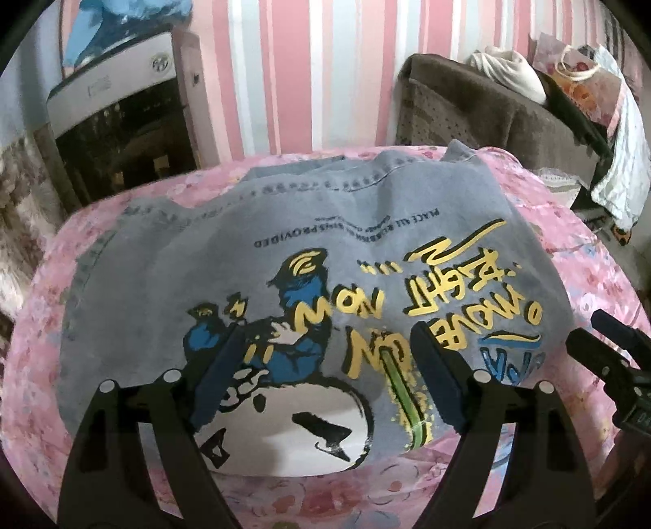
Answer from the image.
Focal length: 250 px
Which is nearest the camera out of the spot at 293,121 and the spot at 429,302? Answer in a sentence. The spot at 429,302 is nearer.
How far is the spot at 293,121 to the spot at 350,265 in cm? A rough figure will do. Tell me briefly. 75 cm or so.
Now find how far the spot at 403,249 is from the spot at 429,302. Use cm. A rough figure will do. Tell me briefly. Best guess: 5 cm.
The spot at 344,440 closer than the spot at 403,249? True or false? true
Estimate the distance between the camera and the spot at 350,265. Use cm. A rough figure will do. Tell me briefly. Roughly 17 cm.
